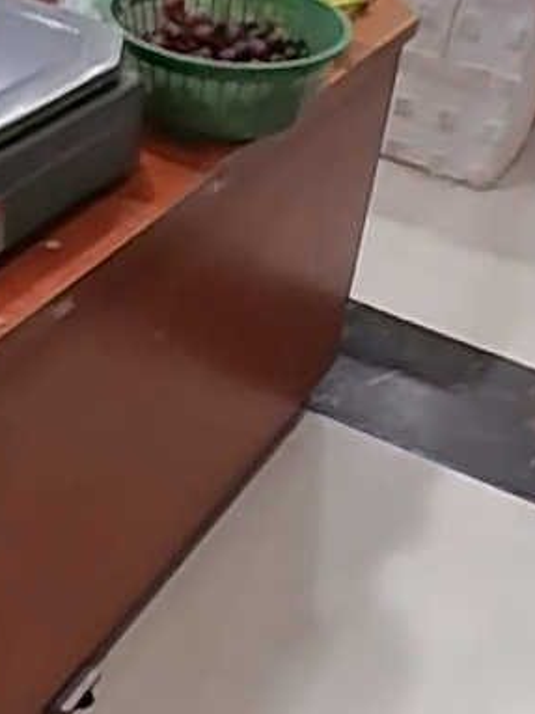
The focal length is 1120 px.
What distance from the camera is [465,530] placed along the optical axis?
2.009 m

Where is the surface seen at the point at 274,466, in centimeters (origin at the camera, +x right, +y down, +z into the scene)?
(1.3, 20.9, 211.1)

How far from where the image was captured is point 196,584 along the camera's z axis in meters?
2.001

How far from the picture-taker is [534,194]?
2780mm

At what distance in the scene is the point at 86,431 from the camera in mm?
1524

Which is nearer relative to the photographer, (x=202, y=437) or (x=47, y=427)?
(x=47, y=427)

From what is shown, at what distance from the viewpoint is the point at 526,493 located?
2.091 metres

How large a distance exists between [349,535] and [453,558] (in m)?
0.185

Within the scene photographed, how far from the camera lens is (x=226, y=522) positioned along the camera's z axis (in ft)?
6.856

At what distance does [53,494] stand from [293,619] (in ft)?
1.929

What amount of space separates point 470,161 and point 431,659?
1.329 m

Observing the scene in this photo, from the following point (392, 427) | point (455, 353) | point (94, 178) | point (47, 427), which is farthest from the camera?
point (455, 353)

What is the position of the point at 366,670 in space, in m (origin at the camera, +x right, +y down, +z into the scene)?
(0.162, 0.516, 1.829)

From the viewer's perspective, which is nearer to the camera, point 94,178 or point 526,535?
point 94,178

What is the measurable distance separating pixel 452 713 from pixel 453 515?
1.304 ft

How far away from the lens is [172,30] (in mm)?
1309

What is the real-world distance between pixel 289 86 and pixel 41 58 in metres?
0.270

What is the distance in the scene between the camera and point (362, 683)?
181.0 centimetres

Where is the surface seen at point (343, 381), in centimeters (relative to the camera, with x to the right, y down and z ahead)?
(14.9, 4.9, 221.9)

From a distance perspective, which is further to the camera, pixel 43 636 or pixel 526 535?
pixel 526 535

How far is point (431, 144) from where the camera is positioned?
2728 millimetres

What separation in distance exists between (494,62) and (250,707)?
1.676 m

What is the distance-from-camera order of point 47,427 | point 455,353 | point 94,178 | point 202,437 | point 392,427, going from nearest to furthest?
point 94,178, point 47,427, point 202,437, point 392,427, point 455,353
